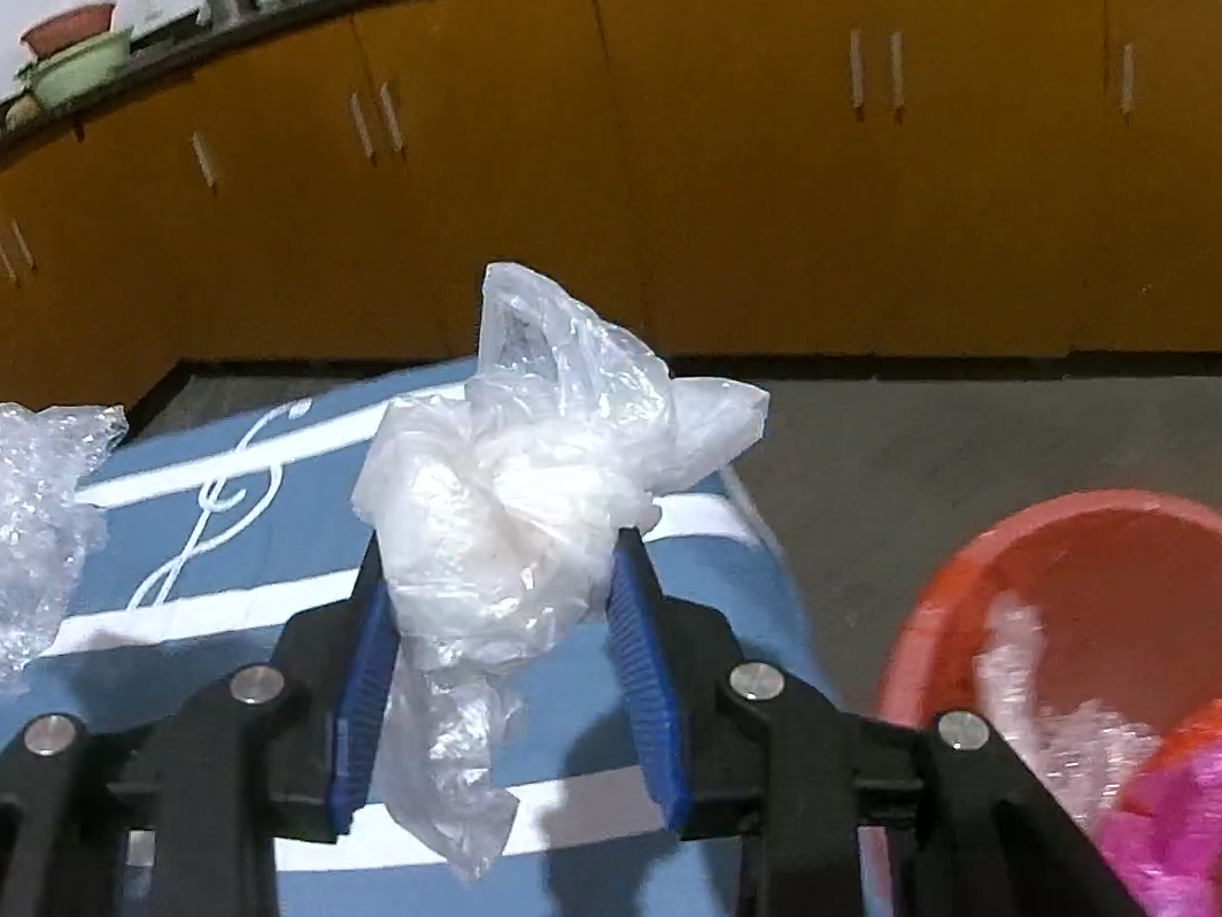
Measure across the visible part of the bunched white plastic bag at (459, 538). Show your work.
True size ≈ 4.6 cm
Opposite edges: (358, 475), (586, 617)
Size in the image = √((586 − 358)² + (617 − 475)²) = 269 px
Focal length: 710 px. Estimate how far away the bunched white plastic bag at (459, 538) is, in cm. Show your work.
Depth = focal length × true size / size in the image = 710 × 4.6 / 269 = 12.1 cm
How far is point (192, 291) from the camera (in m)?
1.428
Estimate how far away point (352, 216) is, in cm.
119.1
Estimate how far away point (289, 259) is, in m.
1.290
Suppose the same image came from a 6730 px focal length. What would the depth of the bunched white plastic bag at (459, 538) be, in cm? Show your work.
Depth = focal length × true size / size in the image = 6730 × 4.6 / 269 = 115.1 cm
